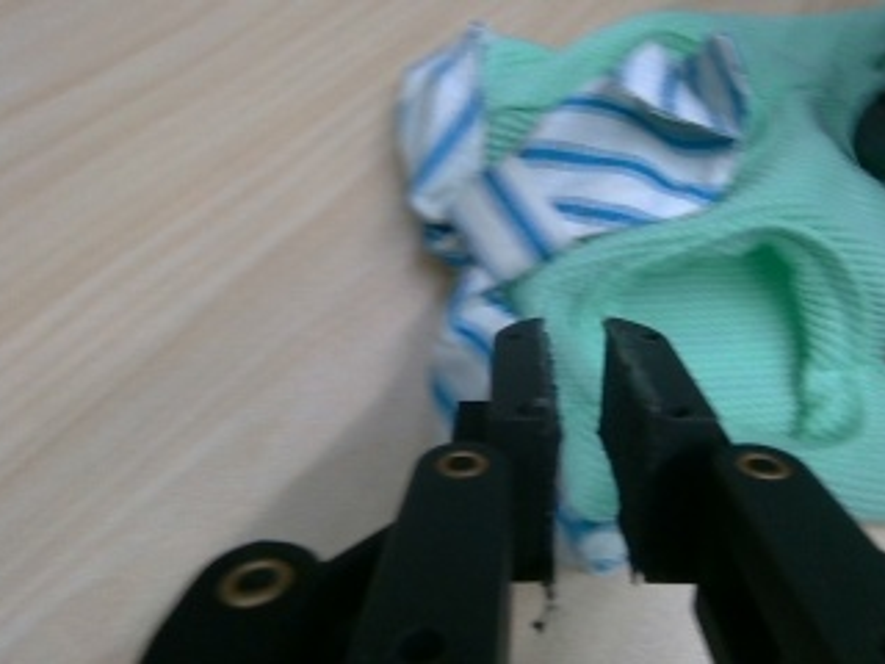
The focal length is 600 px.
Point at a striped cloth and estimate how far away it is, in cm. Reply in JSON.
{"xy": [623, 161], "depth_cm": 13.3}
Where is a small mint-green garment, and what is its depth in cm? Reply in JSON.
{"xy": [784, 283], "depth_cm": 15.1}
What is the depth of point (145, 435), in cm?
13.0
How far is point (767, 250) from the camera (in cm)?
14.9
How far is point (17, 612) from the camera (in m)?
0.114
